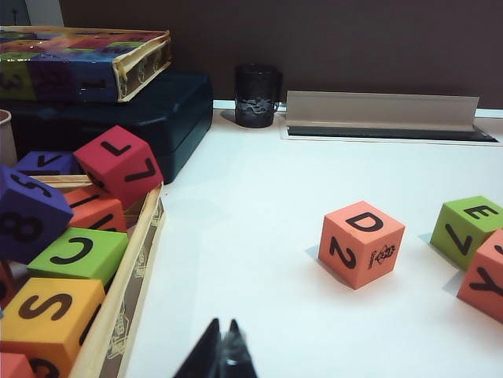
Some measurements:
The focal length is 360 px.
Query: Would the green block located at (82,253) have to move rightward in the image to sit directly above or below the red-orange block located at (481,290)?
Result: Yes.
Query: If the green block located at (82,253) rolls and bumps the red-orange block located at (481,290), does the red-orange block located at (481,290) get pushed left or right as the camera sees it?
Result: Right.
